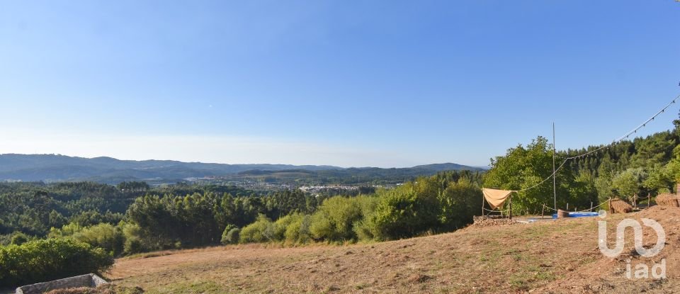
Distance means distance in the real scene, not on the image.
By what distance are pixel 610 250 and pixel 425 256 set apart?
603 centimetres

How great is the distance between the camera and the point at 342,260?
615 inches

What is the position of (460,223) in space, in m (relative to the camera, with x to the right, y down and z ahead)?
(12.63, 8.00, 34.72)

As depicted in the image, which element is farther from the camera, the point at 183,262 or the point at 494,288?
the point at 183,262

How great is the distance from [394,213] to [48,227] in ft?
280

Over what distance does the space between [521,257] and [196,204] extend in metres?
59.4

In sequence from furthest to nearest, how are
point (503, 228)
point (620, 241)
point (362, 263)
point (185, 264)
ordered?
1. point (185, 264)
2. point (503, 228)
3. point (362, 263)
4. point (620, 241)

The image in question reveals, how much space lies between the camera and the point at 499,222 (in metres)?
22.7

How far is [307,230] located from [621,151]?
7704cm

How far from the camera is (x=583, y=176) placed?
4706cm

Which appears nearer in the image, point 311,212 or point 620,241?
point 620,241

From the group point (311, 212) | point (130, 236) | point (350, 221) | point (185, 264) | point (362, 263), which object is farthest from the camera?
point (311, 212)

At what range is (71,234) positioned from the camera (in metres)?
60.7

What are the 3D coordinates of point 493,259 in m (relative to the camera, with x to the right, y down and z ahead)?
(5.17, 3.80, 11.20)

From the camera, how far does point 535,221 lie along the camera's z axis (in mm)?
20766

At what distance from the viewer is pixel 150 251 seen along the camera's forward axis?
5341cm

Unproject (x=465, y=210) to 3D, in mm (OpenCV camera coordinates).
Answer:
(15288, 7709, 40594)

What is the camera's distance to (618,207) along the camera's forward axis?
20062 mm

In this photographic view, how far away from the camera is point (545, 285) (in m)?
7.91

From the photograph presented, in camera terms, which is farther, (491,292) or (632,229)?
(632,229)

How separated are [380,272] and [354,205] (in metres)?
28.1

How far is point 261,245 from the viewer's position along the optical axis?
44875 millimetres

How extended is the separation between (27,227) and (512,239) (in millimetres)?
96394
